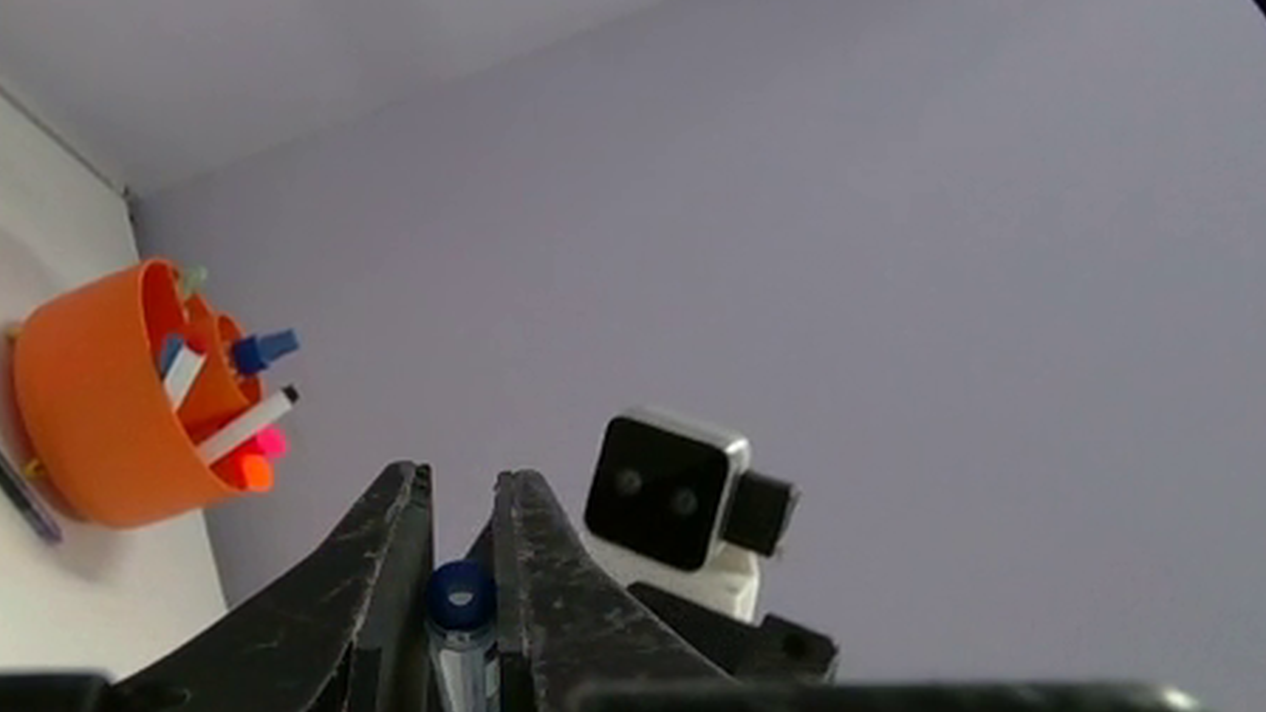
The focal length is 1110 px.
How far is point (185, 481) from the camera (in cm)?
61.5
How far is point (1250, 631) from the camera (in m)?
0.74
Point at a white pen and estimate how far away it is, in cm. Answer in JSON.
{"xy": [269, 408], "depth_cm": 64.0}
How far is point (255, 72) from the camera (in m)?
0.89
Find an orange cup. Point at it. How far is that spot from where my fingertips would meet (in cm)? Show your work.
Where the fingertips would meet: pixel (465, 487), depth: about 14.9 cm
Orange cup: pixel (108, 436), depth: about 59.5 cm
Forward = object depth - fingertip depth = 59.5 - 14.9 = 44.6 cm
Right of the fingertips: about -21.0 cm
Down from the fingertips: about 2.1 cm
Distance = sqrt(forward^2 + right^2 + down^2) = sqrt(44.6^2 + (-21.0)^2 + 2.1^2) = 49.3 cm
